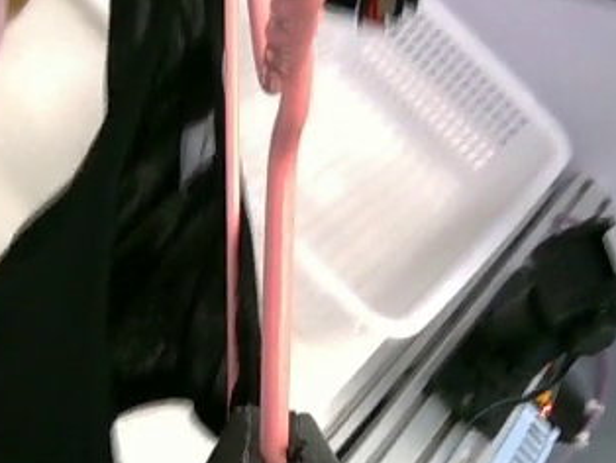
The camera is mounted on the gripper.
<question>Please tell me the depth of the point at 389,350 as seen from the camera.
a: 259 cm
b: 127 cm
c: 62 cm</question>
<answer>c</answer>
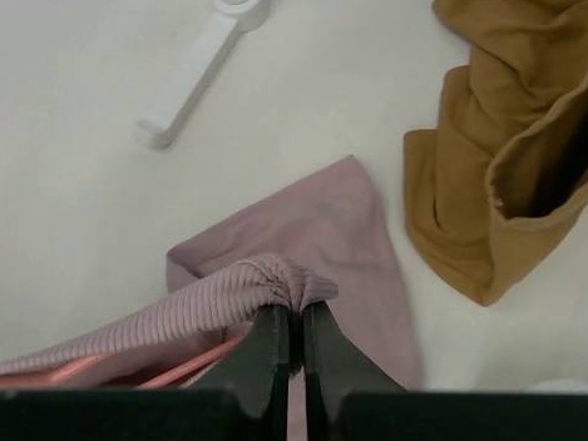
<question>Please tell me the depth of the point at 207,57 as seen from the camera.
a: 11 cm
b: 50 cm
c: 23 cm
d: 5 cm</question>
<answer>b</answer>
